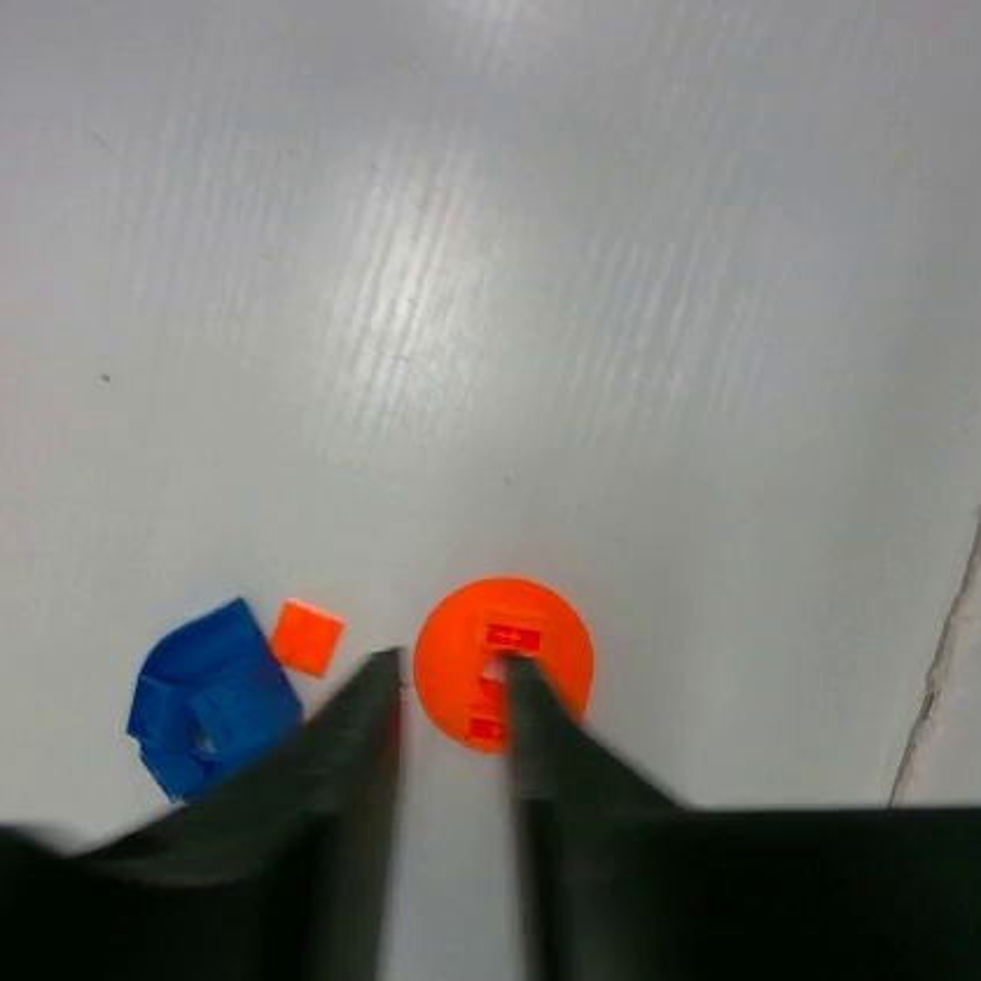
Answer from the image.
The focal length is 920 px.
gripper aperture needed for the small orange brick? No need to be exact. -> Roughly 16 mm.
Depth of the orange round lego from the viewer? No need to be exact. -> Roughly 232 mm.
